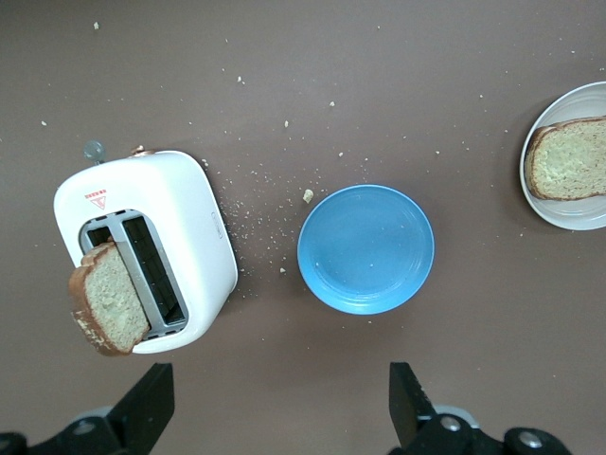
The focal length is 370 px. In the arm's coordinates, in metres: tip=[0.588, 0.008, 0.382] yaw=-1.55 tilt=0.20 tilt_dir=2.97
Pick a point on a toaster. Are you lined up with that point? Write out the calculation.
Toaster: pixel (150, 201)
Spot straight below the gripper: (308, 199)
Offset right in the picture: about -0.159 m
Offset up in the picture: about 0.033 m
Picture right, in the arm's axes = (cos(yaw), sin(yaw)) = (cos(-1.55), sin(-1.55)) = (0.021, -1.000)
Picture up, in the arm's axes = (-sin(yaw), cos(yaw)) = (1.000, 0.021)
Move = offset right * picture right + offset up * picture up = -0.159 * (0.021, -1.000) + 0.033 * (1.000, 0.021) = (0.030, 0.160) m
Target = tip + move = (0.588, 0.008) + (0.030, 0.160) = (0.618, 0.168) m
Length of the move = sqrt(0.030^2 + 0.160^2) = 0.163 m
Lined up (within 0.02 m)? 0.163 >= 0.02, so no
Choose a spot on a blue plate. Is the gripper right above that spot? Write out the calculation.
Blue plate: pixel (365, 250)
Spot straight below the gripper: (308, 199)
Offset right in the picture: about 0.083 m
Offset up in the picture: about -0.078 m
Picture right, in the arm's axes = (cos(yaw), sin(yaw)) = (cos(-1.55), sin(-1.55)) = (0.021, -1.000)
Picture up, in the arm's axes = (-sin(yaw), cos(yaw)) = (1.000, 0.021)
Move = offset right * picture right + offset up * picture up = 0.083 * (0.021, -1.000) + (-0.078) * (1.000, 0.021) = (-0.076, -0.085) m
Target = tip + move = (0.588, 0.008) + (-0.076, -0.085) = (0.512, -0.077) m
Length of the move = sqrt((-0.076)^2 + (-0.085)^2) = 0.114 m
Lined up (within 0.02 m)? 0.114 >= 0.02, so no
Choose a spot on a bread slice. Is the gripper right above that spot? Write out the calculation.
Bread slice: pixel (108, 312)
Spot straight below the gripper: (308, 199)
Offset right in the picture: about -0.192 m
Offset up in the picture: about -0.067 m
Picture right, in the arm's axes = (cos(yaw), sin(yaw)) = (cos(-1.55), sin(-1.55)) = (0.021, -1.000)
Picture up, in the arm's axes = (-sin(yaw), cos(yaw)) = (1.000, 0.021)
Move = offset right * picture right + offset up * picture up = -0.192 * (0.021, -1.000) + (-0.067) * (1.000, 0.021) = (-0.071, 0.191) m
Target = tip + move = (0.588, 0.008) + (-0.071, 0.191) = (0.517, 0.199) m
Length of the move = sqrt((-0.071)^2 + 0.191^2) = 0.204 m
Lined up (within 0.02 m)? 0.204 >= 0.02, so no
